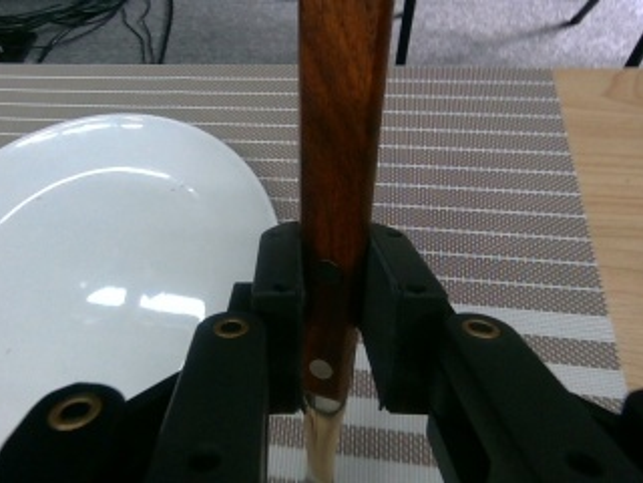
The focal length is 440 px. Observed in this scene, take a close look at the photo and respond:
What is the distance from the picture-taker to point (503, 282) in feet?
0.676

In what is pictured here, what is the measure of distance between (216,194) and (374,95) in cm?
16.0

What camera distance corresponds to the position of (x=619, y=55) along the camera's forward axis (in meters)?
1.111

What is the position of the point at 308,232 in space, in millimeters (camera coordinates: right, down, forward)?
(-3, -2, 90)

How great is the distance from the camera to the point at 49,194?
0.230 meters

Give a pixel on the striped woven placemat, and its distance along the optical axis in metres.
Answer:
(487, 170), 0.235 metres

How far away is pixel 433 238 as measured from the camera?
0.713ft

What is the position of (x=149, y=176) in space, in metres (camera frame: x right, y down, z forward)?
(-0.094, -0.036, 0.232)

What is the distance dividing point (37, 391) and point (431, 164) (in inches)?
8.65

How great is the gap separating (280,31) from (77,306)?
1215 millimetres

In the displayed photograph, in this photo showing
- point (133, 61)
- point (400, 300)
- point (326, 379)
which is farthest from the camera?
point (133, 61)

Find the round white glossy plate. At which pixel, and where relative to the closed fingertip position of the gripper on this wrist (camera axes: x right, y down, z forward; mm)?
[51,272], offset (-136, 9, 97)

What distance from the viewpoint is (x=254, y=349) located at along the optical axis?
0.066 metres

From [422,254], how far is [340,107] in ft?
0.484

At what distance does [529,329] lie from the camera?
19.6 cm

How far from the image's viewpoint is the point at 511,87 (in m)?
0.260

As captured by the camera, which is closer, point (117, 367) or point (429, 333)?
point (429, 333)

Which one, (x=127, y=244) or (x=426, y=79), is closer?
(x=127, y=244)

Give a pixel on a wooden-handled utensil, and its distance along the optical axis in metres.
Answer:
(344, 151), 0.080 metres

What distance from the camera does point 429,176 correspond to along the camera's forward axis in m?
0.234
